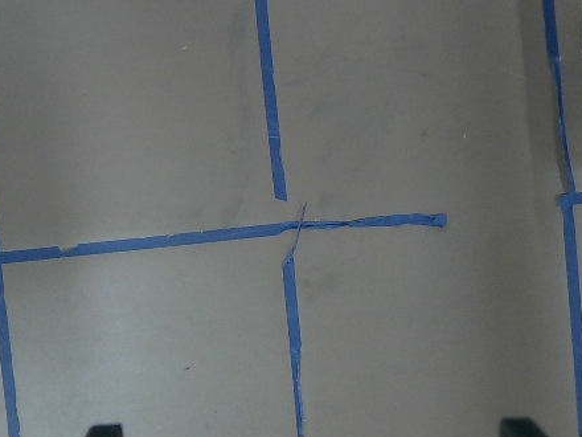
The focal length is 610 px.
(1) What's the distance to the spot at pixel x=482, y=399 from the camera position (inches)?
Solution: Looks like 20.6 inches.
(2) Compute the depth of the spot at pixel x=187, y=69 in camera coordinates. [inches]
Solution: Roughly 19.8 inches.
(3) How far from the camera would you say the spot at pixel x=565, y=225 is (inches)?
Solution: I'd estimate 20.5 inches.
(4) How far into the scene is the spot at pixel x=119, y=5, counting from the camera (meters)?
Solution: Roughly 0.498 meters from the viewpoint.
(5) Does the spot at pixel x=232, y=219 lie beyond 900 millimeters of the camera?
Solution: no
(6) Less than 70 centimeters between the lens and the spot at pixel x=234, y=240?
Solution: yes
